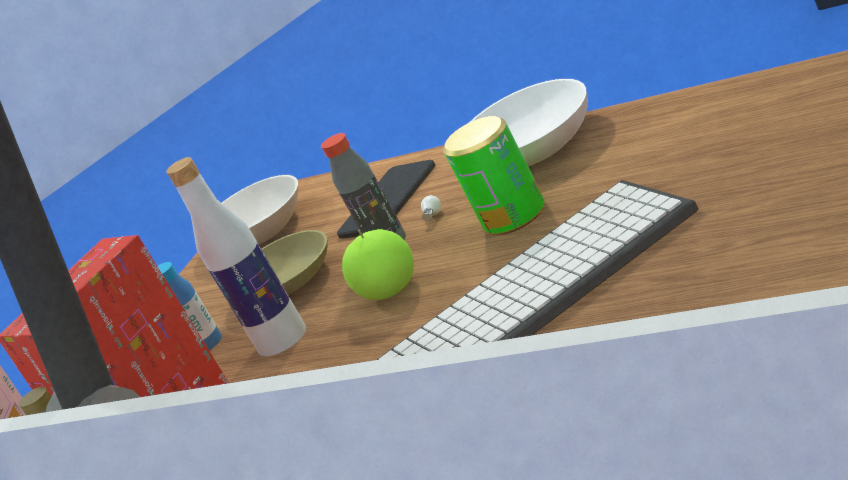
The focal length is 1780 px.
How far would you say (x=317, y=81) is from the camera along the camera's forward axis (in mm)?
5278

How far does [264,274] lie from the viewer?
74.88 inches

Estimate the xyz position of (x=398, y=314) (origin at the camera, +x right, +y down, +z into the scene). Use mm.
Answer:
(-27, 78, 1877)

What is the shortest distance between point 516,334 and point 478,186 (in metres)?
0.25

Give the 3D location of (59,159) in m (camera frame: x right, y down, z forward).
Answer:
(-1.131, -0.250, 5.535)

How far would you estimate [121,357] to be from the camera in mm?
1798

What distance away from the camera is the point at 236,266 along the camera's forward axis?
1.88 metres

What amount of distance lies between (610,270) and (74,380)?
1.722 ft

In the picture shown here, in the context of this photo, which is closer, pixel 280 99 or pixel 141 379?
pixel 141 379

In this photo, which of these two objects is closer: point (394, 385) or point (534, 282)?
point (394, 385)

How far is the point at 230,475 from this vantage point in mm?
1436

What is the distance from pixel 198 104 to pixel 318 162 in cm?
104.3

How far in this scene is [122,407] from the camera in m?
1.46

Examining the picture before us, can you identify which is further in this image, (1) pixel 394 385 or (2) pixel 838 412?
(1) pixel 394 385

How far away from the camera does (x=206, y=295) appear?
215.6cm

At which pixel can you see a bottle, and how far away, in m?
[359, 188], 1.990 m

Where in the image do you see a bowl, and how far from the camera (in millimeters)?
(265, 205), 2282 millimeters

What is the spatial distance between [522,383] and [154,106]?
457.2 cm

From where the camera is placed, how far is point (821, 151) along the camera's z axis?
175.7cm
